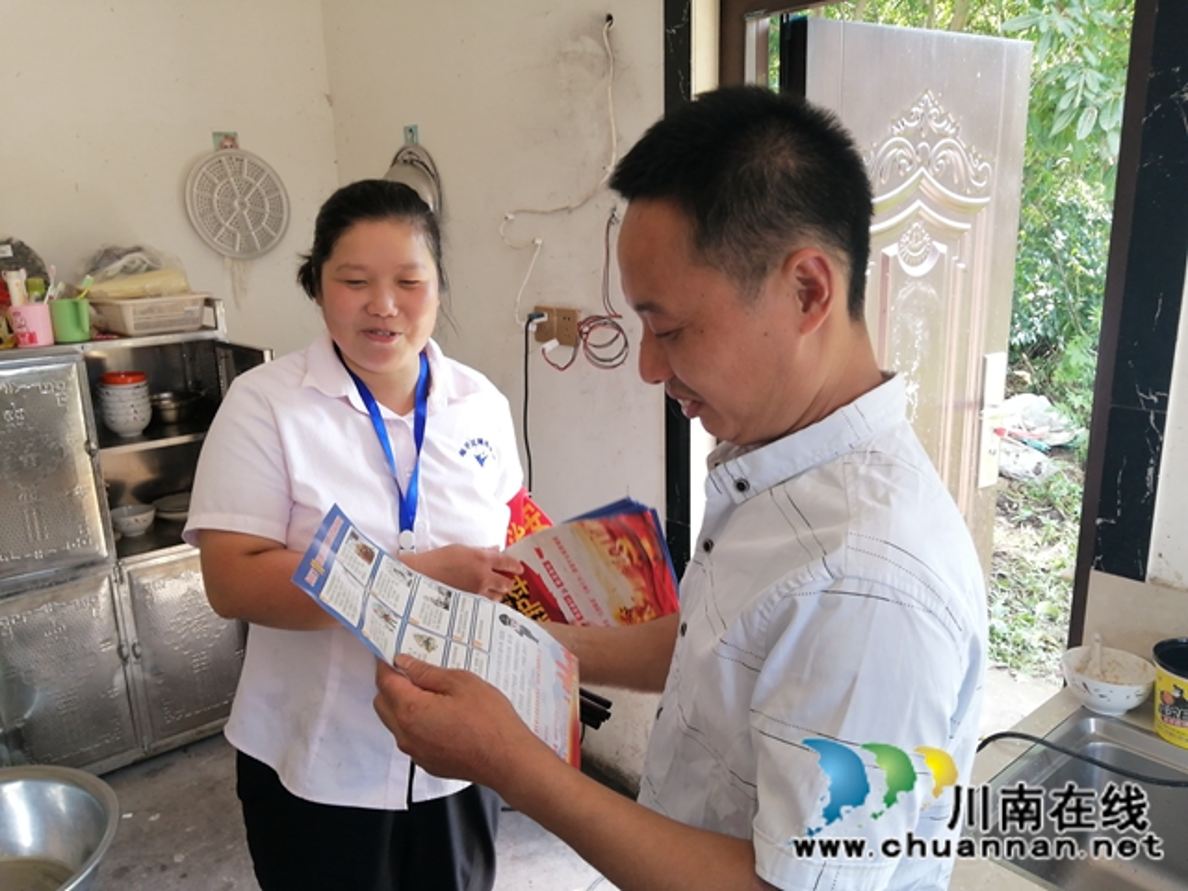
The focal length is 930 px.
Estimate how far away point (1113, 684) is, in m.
1.325
